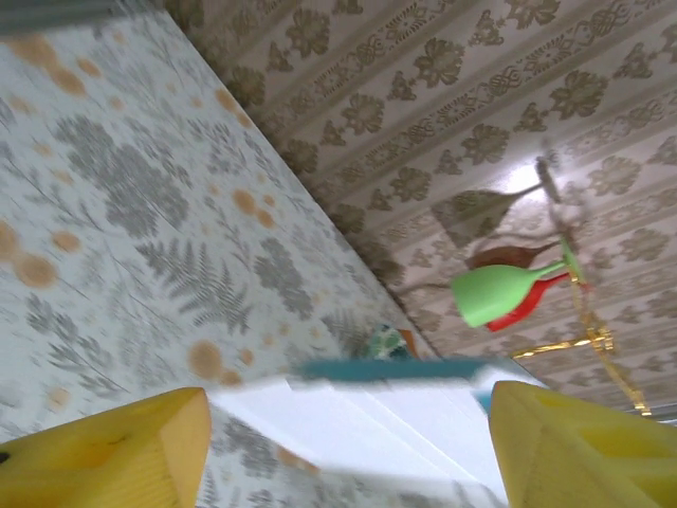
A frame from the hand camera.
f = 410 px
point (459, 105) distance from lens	0.61 m
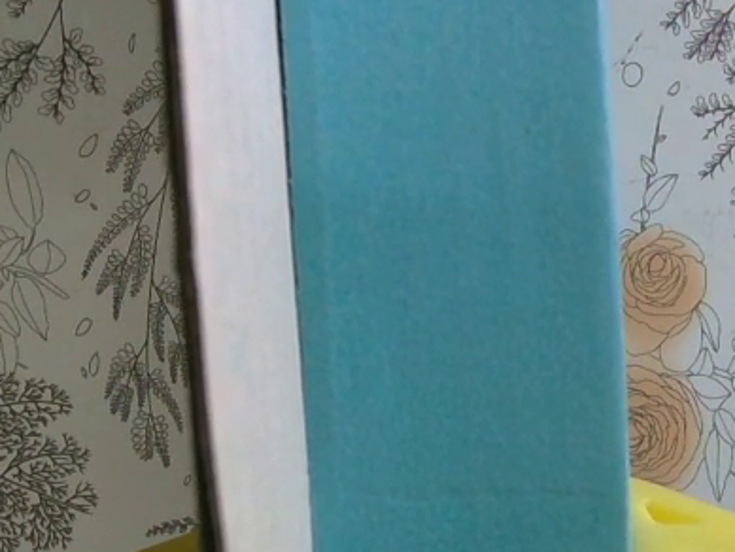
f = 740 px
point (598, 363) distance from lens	0.06 m
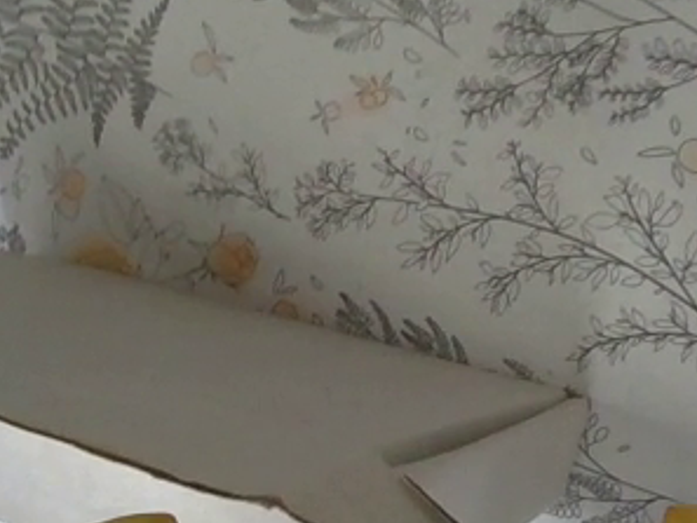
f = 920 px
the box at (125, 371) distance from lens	0.17 m
